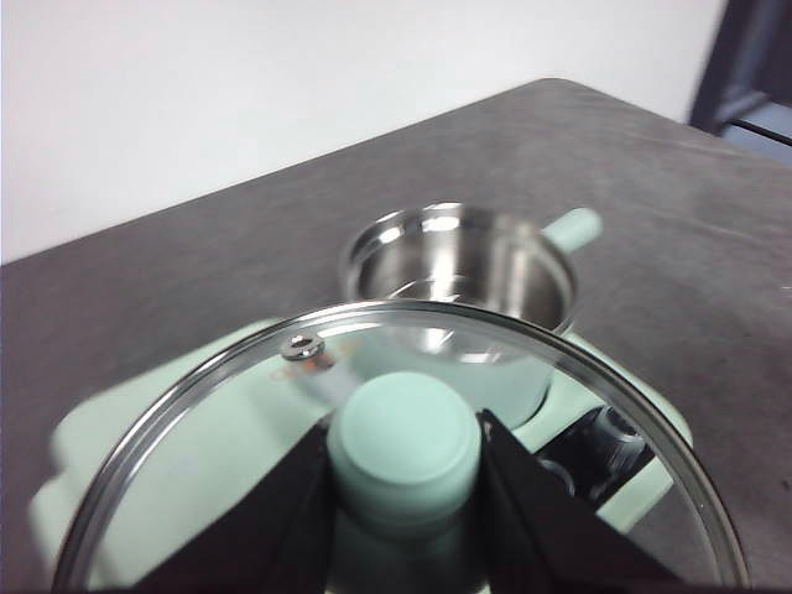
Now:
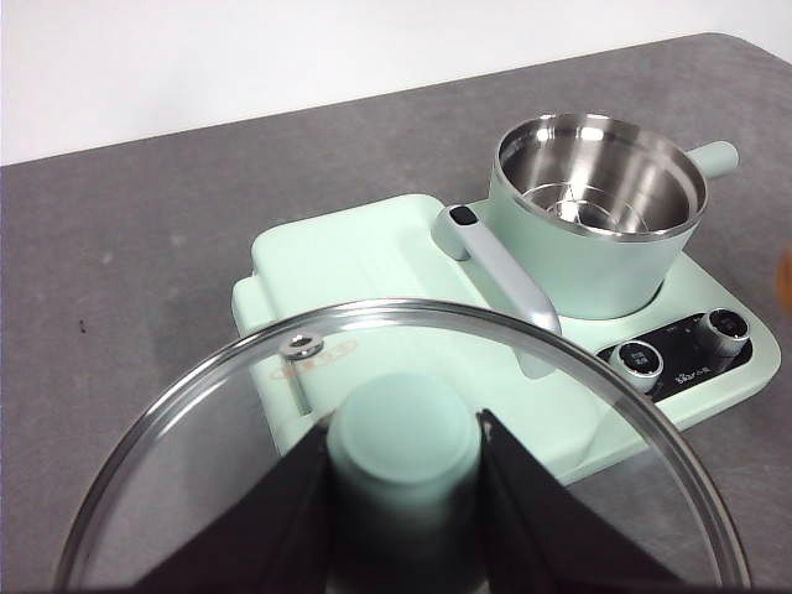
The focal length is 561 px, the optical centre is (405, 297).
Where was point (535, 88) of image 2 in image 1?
[387, 160]
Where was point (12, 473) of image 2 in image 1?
out of view
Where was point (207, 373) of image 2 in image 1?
moved
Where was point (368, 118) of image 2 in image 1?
[209, 219]
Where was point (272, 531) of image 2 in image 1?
on the gripper
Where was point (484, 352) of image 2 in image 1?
out of view
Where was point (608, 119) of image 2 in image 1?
[459, 206]
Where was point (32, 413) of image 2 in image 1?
out of view
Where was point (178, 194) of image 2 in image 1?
out of view
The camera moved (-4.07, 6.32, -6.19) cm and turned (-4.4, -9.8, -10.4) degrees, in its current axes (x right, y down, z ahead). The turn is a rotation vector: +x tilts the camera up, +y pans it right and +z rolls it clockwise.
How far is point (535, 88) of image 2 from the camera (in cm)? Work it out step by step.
In image 1: (387, 160)
Lens distortion: small
Without the rotation = (387, 160) rotated by (4.4, 9.8, 10.4) degrees = (514, 119)
Parallax in y = 119 - 88 = 31 px
Pixels from centre = 119 - 297 = -178 px
Depth = (focal length * move down - pixels from centre * move ahead) / parallax = (561 * 6.32 - (-178) * (-6.19)) / 31 = (3545.52 - 1101.82) / 31 = 2443.7 / 31 = 78.8 cm
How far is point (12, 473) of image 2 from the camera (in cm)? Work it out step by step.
In image 1: out of view, so can't triangulate
Estimated depth ≈ 38.6 cm
